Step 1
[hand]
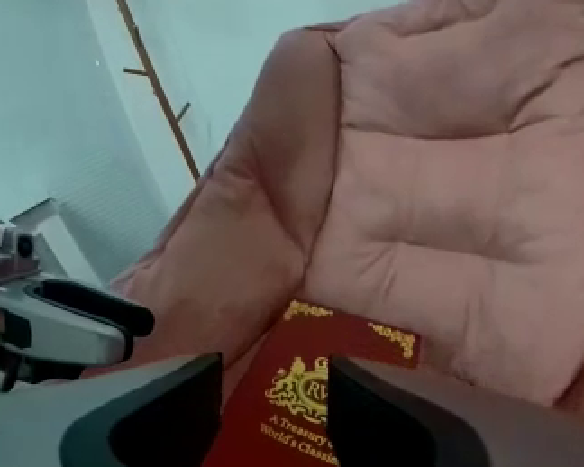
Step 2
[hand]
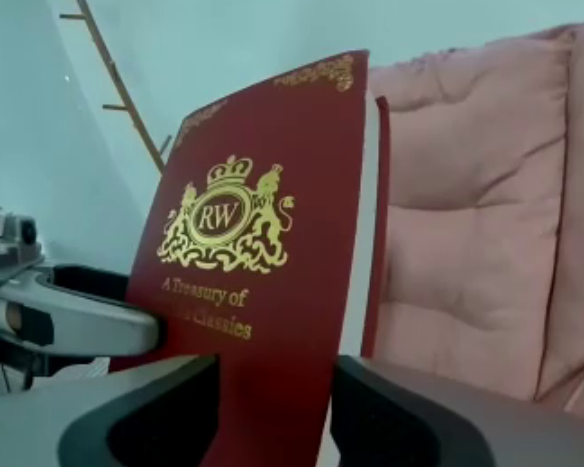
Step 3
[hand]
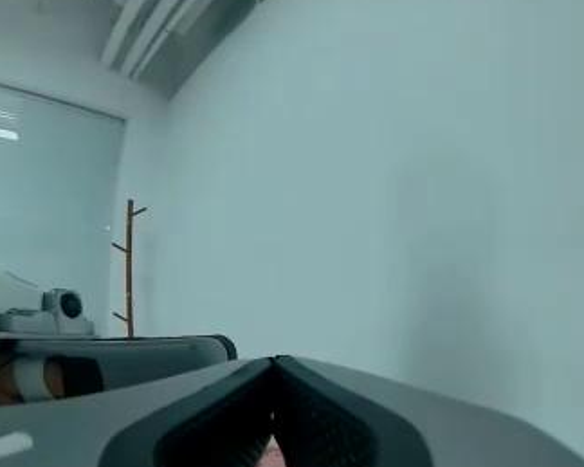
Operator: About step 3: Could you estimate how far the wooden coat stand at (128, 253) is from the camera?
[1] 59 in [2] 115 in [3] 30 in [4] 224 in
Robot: 1
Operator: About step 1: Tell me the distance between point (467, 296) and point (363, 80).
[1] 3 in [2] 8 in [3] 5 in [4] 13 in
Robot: 4
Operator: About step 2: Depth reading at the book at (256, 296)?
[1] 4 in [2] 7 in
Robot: 1
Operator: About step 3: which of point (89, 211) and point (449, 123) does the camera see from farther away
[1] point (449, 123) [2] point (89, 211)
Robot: 2
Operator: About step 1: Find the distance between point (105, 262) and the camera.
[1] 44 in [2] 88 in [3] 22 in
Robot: 1
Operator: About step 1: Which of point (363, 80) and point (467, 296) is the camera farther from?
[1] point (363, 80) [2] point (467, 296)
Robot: 1
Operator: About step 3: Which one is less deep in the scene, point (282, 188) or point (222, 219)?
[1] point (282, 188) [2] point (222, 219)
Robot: 1
